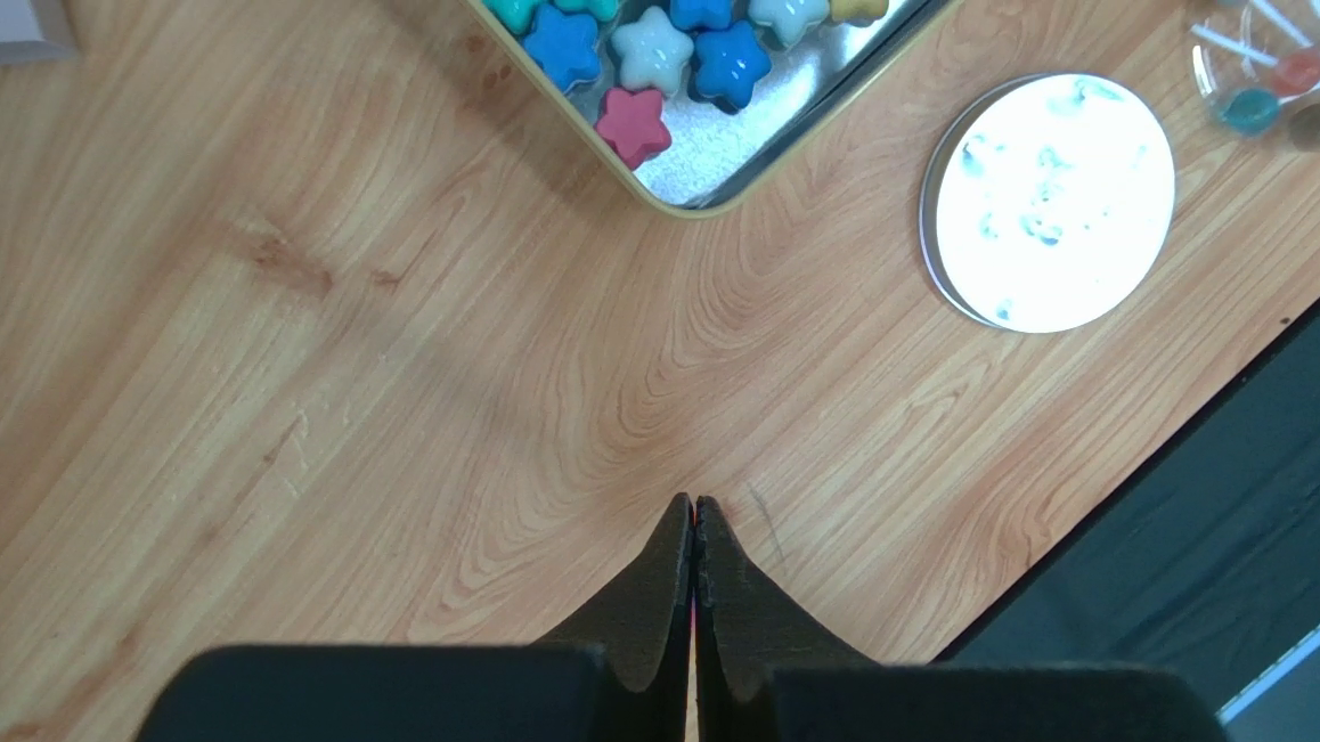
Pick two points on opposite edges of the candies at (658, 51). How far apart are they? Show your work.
Real size ≈ 2.4 cm
Endpoints: (609, 43), (689, 57)
Size in the image = √((689 − 609)² + (57 − 43)²) = 81 px
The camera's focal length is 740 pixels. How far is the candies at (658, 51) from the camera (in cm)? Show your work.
Distance = focal length × real size ÷ size in the image = 740 × 2.4 ÷ 81 = 21.9 cm
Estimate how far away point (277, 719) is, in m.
0.03
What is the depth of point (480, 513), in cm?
27.0
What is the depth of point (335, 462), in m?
0.26
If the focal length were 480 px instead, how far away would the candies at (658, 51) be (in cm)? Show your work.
Distance = focal length × real size ÷ size in the image = 480 × 2.4 ÷ 81 = 14.2 cm
